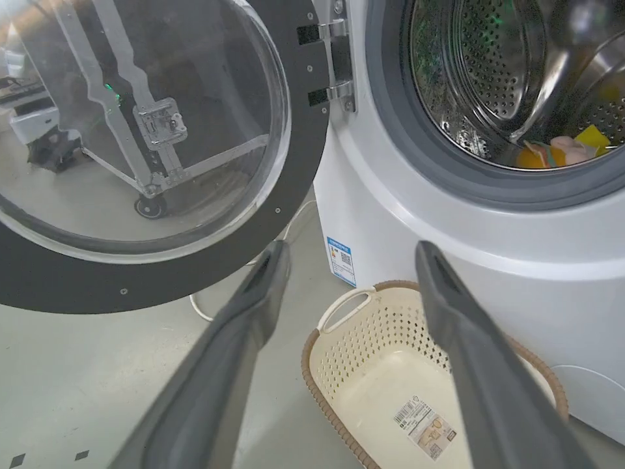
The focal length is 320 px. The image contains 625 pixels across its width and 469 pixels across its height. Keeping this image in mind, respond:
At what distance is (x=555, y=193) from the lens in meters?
0.308

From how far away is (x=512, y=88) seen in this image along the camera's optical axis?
1.983 feet

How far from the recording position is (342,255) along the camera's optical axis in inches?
25.88

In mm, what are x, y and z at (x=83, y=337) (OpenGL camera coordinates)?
(-529, -238, -777)

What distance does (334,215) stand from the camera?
60.6 centimetres

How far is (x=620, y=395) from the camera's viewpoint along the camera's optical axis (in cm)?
33.5

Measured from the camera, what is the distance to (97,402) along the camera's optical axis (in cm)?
62.7

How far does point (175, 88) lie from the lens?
34.6 cm

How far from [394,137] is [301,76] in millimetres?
145

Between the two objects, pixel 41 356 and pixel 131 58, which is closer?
pixel 131 58

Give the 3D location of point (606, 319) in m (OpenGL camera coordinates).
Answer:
(0.317, -0.093, -0.309)

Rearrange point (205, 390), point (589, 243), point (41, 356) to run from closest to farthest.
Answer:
1. point (205, 390)
2. point (589, 243)
3. point (41, 356)

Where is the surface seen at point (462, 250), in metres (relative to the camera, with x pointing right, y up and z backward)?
(0.208, -0.022, -0.426)

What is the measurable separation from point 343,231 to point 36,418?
0.677 m

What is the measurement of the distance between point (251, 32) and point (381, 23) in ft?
0.486

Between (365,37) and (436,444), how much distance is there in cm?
56.8

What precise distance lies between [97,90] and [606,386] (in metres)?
0.647

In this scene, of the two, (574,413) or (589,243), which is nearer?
(589,243)

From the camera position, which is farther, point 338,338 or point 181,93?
point 338,338

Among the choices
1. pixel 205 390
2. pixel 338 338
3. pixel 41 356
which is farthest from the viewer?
pixel 41 356

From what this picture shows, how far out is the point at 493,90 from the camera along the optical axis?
0.633 m

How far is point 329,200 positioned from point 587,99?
1.652ft

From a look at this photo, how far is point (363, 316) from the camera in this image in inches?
20.47
